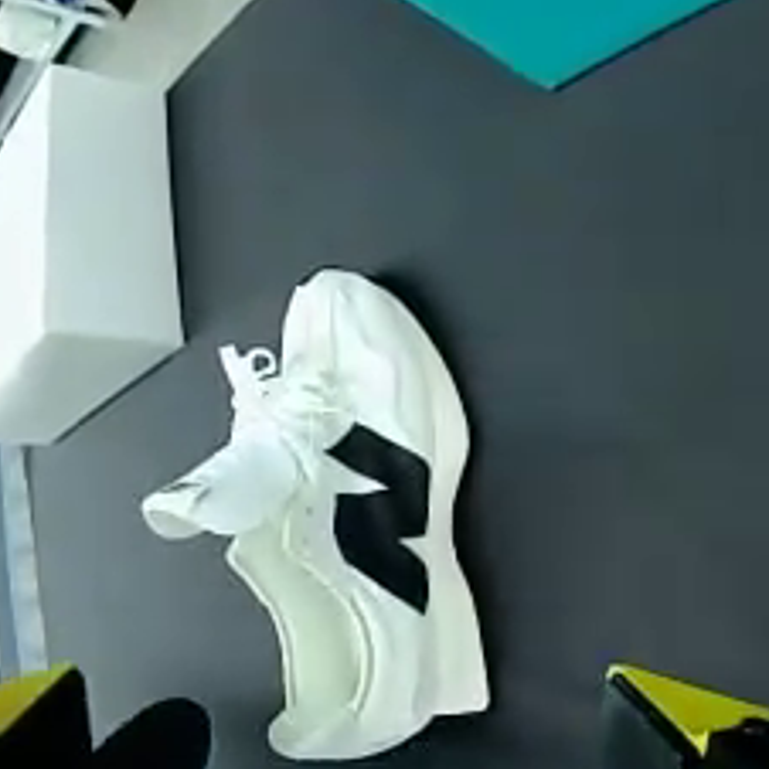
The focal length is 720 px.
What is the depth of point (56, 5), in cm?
278.6
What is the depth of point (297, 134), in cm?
54.3
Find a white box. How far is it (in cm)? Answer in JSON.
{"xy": [66, 311], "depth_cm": 56.8}
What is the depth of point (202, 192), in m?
0.644
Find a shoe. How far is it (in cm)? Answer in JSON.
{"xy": [331, 484], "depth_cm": 37.4}
